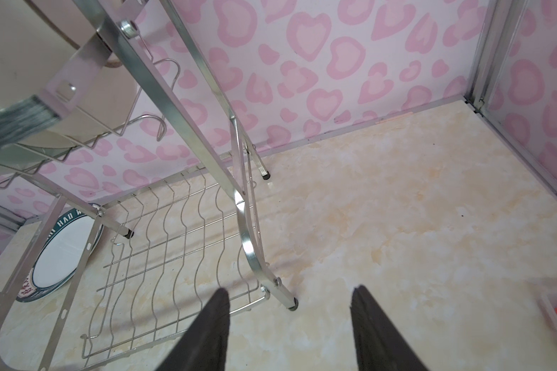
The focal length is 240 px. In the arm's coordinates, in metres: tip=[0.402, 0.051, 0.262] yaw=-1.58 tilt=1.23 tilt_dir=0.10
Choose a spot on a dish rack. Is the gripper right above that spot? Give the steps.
Dish rack: pixel (191, 214)
Going straight down, the gripper lands at: (353, 366)
Offset right in the image ≈ -0.277 m
Offset up in the image ≈ 0.236 m
Image right, in the arm's axes = (cos(yaw), sin(yaw)) = (cos(-1.58), sin(-1.58)) = (-0.009, -1.000)
Image up, in the arm's axes = (-sin(yaw), cos(yaw)) = (1.000, -0.009)
Move = offset right * image right + offset up * image up = -0.277 * (-0.009, -1.000) + 0.236 * (1.000, -0.009) = (0.238, 0.275) m
New position = tip + move = (0.402, 0.051) + (0.238, 0.275) = (0.640, 0.326) m
Length of the move = sqrt(0.238^2 + 0.275^2) = 0.364 m
Lined up (within 0.02 m)? 0.364 >= 0.02, so no
